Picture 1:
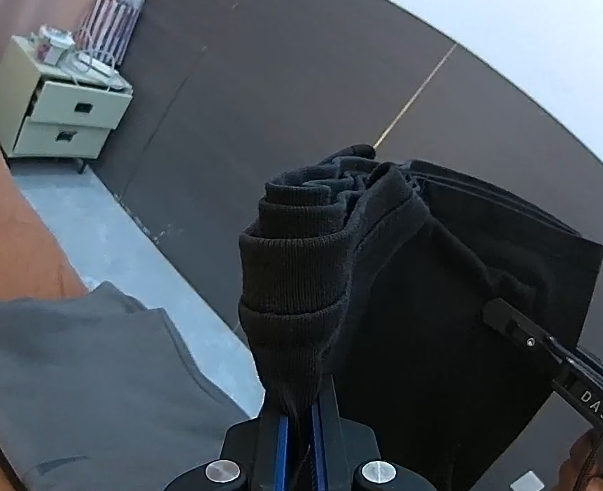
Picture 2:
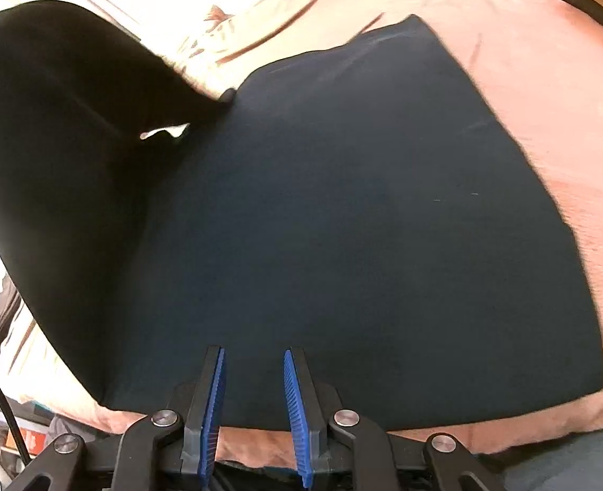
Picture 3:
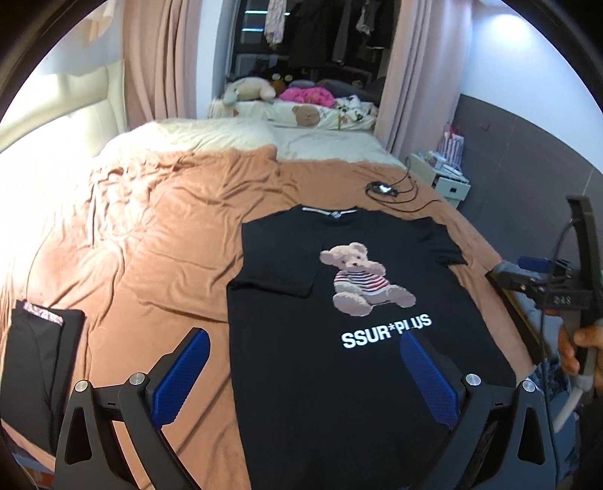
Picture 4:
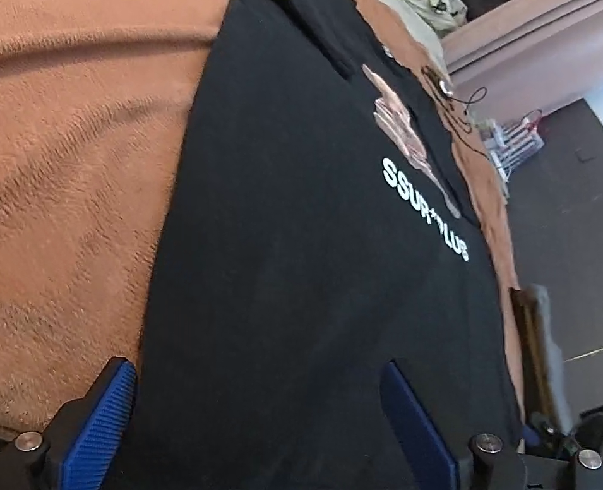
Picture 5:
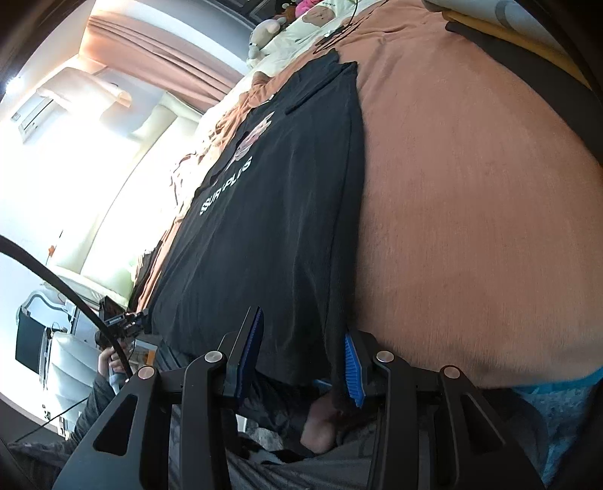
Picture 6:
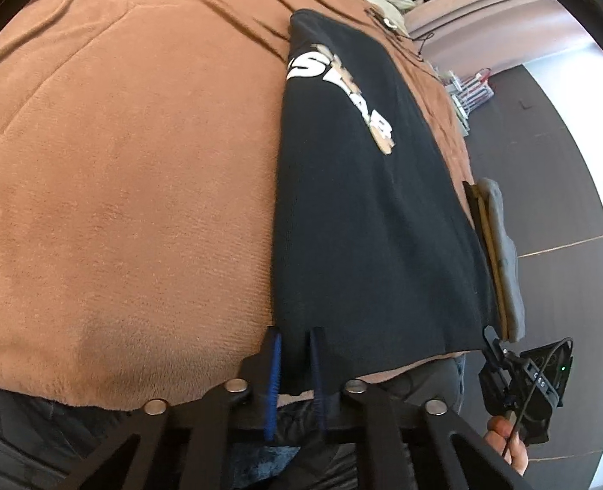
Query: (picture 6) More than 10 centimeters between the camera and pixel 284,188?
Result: Yes
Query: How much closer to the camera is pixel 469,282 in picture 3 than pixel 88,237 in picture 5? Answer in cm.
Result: 54.1
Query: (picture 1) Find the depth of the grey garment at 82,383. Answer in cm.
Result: 38.0
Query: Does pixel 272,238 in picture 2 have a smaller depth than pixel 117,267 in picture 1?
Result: Yes
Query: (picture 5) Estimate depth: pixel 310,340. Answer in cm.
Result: 12.6
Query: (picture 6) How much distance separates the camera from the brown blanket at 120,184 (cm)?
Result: 9.0
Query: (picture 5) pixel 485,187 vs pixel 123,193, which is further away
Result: pixel 123,193
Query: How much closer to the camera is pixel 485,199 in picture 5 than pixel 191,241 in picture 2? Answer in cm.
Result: 17.3
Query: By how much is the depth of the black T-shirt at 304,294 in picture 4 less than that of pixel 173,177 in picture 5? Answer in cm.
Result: 92.8
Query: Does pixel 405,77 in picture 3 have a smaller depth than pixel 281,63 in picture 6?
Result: No
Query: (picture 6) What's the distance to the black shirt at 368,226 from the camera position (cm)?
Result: 17.0
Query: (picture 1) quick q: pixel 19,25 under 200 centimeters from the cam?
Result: Yes
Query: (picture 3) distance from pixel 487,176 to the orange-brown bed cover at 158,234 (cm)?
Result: 205.6
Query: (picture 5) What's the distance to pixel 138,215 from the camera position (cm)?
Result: 131.6
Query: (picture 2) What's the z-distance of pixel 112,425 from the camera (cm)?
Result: 20.7
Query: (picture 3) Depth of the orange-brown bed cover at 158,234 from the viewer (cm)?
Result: 52.2
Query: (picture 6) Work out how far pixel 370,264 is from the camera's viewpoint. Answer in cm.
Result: 16.4
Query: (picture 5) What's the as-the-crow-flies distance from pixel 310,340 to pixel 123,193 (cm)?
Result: 169.1
